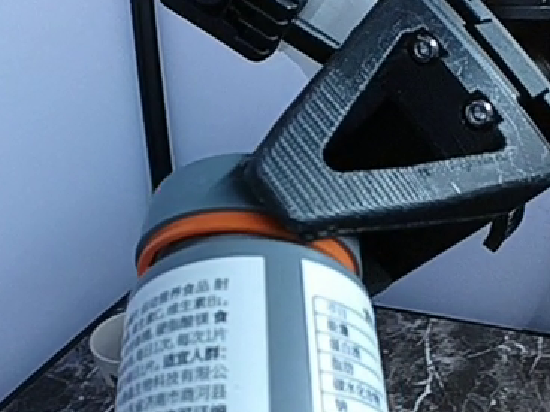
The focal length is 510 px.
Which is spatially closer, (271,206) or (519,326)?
(271,206)

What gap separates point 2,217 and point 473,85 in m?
0.62

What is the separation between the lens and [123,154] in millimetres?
825

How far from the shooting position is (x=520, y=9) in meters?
0.19

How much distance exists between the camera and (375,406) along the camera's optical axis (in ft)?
0.27

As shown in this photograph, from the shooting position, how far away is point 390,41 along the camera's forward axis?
11.8 cm

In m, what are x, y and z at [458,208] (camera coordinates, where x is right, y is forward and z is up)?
(0.040, 0.108, 0.000)

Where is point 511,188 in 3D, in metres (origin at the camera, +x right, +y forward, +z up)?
(0.055, 0.111, 0.005)

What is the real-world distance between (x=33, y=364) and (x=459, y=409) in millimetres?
580

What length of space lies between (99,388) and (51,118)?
376 mm

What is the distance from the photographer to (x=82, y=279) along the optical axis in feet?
2.47

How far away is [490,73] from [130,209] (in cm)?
79.3

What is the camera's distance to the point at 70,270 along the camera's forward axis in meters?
0.73

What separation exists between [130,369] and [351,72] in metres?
0.08

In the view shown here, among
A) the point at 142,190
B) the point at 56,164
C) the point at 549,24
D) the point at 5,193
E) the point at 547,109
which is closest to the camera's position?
the point at 547,109

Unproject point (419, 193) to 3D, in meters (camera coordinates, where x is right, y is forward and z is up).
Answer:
(0.029, 0.102, 0.003)

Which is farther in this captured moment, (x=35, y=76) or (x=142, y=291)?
(x=35, y=76)

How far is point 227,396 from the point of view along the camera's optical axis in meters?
0.07

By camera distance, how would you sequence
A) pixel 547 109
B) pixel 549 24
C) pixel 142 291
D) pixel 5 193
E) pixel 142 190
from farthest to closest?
pixel 142 190 → pixel 5 193 → pixel 549 24 → pixel 547 109 → pixel 142 291

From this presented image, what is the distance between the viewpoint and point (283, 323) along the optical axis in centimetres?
8.4

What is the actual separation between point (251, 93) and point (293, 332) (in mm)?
750

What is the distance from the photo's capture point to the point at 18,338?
0.63 m
